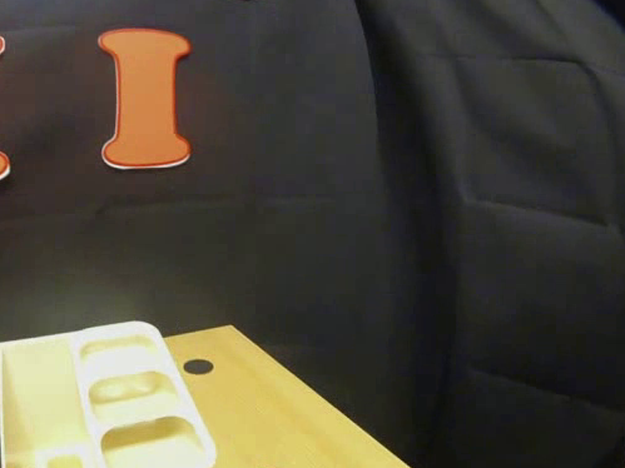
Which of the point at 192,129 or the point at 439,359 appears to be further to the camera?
the point at 439,359

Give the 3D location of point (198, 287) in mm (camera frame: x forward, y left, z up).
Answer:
(758, 224, -119)

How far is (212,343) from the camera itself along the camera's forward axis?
0.730m

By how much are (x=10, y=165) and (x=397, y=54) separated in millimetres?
837

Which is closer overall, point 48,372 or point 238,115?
point 48,372

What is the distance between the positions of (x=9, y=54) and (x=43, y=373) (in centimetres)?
58.1

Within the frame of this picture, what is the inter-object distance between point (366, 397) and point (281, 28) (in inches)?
40.96

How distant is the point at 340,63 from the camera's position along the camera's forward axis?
91.8 centimetres

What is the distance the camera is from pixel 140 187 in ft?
2.126

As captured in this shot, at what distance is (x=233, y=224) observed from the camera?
78.2 centimetres

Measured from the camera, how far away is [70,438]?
0.363 m

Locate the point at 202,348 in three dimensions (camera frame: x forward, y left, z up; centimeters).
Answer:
(70.3, 20.2, -24.4)

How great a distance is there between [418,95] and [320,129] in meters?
0.254

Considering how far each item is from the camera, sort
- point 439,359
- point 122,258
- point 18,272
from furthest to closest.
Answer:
1. point 439,359
2. point 122,258
3. point 18,272

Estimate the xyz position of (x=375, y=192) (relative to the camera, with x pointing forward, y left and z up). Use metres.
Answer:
(1.022, -0.166, 0.123)

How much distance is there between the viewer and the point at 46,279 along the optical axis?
56.1cm

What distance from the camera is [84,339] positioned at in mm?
360

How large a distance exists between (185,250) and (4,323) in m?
0.372

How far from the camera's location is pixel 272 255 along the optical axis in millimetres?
859

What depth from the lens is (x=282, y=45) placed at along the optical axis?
2.672 ft

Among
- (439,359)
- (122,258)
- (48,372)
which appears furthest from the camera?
(439,359)

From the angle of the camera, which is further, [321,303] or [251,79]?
[321,303]

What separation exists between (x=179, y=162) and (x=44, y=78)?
294mm
